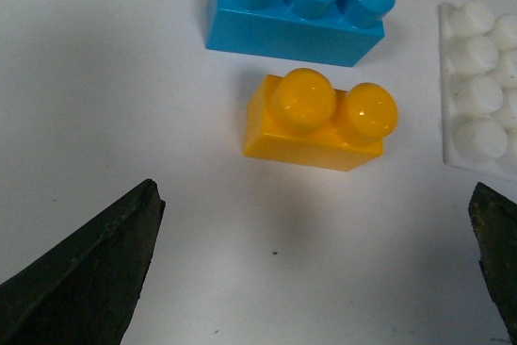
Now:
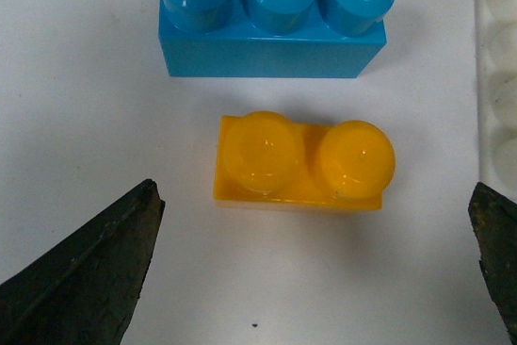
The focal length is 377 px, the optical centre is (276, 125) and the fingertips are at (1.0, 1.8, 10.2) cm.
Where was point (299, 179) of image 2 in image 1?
[325, 126]
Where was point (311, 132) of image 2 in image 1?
[336, 90]
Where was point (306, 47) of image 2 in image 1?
[326, 33]
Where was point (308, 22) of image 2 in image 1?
[329, 13]
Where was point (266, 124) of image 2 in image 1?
[311, 77]
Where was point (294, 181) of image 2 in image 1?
[322, 127]
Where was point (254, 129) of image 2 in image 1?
[303, 78]
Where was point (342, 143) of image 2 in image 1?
[363, 96]
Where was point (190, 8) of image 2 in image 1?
out of view
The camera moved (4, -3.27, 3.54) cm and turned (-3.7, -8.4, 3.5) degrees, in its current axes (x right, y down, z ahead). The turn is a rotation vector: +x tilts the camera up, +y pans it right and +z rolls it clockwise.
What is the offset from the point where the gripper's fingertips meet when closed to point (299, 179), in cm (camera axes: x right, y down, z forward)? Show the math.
Match in image 1: (325, 126)
Lens distortion: small
With the camera's turn undone = (325, 126) rotated by (3.7, 8.4, -3.5) degrees = (382, 96)
Disparity in x = 382 - 299 = 83 px
Pixels from centre = 382 - 276 = 106 px
Depth = (focal length · move right - pixels from centre · move ahead) / disparity = (377 · 4 - 106 · 3.54) / 83 = (1508 - 375.24) / 83 = 1132.76 / 83 = 13.6 cm
Right of the camera = (x - centre x) · depth / focal length = (299 - 276) · 13.6 / 377 = 0.8 cm
Down from the camera = (y - centre y) · depth / focal length = (179 - 125) · 13.6 / 377 = 1.9 cm
From the fingertips = (right, down, depth) - fingertips = (0.8, 1.9, 13.6) - (1.0, 1.8, 10.2) = (-0.2, 0.1, 3.4) cm
Between the fingers? no
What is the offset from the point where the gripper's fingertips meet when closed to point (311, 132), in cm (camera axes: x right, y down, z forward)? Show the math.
Match in image 1: (336, 90)
Lens distortion: small
With the camera's turn undone = (336, 90) rotated by (3.7, 8.4, -3.5) degrees = (392, 58)
Disparity in x = 392 - 311 = 81 px
Pixels from centre = 392 - 276 = 116 px
Depth = (focal length · move right - pixels from centre · move ahead) / disparity = (377 · 4 - 116 · 3.54) / 81 = (1508 - 410.64) / 81 = 1097.36 / 81 = 13.5 cm
Right of the camera = (x - centre x) · depth / focal length = (311 - 276) · 13.5 / 377 = 1.3 cm
Down from the camera = (y - centre y) · depth / focal length = (132 - 125) · 13.5 / 377 = 0.3 cm
From the fingertips = (right, down, depth) - fingertips = (1.3, 0.3, 13.5) - (1.0, 1.8, 10.2) = (0.3, -1.5, 3.3) cm
Between the fingers? no
